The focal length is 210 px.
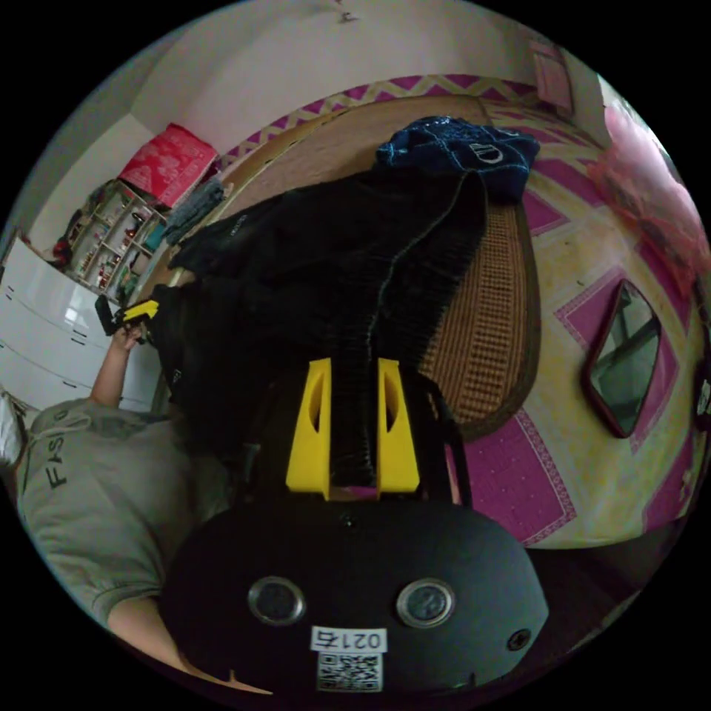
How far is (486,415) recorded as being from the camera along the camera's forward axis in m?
0.165

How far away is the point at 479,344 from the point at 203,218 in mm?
1213

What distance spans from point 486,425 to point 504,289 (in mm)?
145

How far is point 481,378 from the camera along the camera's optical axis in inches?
6.90

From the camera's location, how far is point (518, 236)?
0.650ft

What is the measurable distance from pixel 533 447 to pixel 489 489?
2.25 inches

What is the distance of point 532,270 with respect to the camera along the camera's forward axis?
18.0cm

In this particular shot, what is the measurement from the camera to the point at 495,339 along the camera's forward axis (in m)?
0.179

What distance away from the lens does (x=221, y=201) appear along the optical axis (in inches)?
27.26

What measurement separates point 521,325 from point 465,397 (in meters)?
0.095

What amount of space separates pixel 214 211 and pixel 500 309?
3.856 ft

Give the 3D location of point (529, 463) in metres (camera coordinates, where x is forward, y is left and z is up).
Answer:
(0.143, -0.161, -0.095)

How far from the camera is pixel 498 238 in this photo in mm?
209

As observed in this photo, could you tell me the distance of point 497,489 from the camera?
0.148 metres

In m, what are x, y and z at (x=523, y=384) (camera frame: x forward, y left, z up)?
(0.158, -0.154, -0.021)

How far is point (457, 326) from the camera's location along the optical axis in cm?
19.8

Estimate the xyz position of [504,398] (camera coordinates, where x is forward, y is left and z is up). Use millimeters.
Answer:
(162, -134, -33)

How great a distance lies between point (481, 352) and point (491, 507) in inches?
5.95
